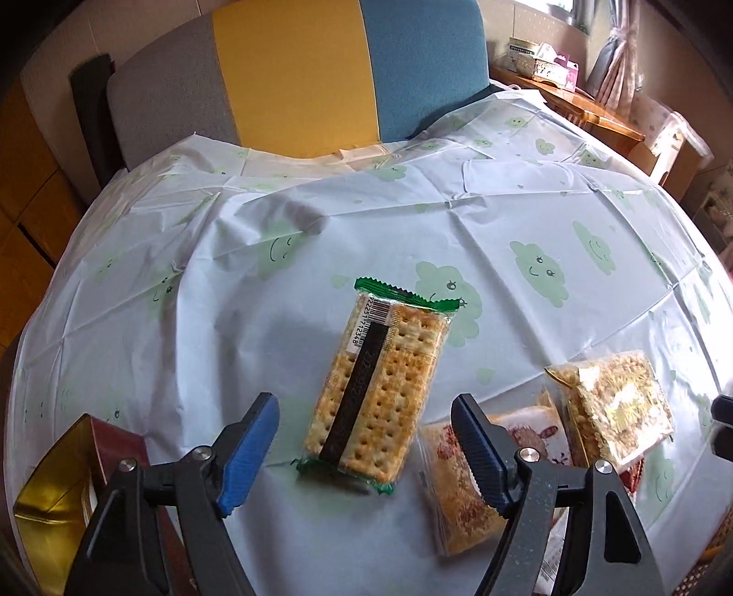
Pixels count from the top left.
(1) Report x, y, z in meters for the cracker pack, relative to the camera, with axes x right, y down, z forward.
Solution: (0.008, 0.033, 0.129)
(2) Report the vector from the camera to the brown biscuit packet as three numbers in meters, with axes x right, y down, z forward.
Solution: (0.048, 0.078, 0.114)
